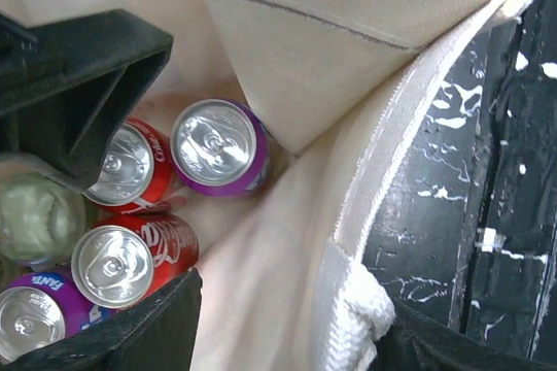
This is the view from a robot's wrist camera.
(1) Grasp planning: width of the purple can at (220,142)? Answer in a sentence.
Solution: Edge to edge, the purple can at (220,142) spans 2.5 in.
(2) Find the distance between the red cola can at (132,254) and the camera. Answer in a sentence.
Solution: The distance from the camera to the red cola can at (132,254) comes out to 10.2 in.
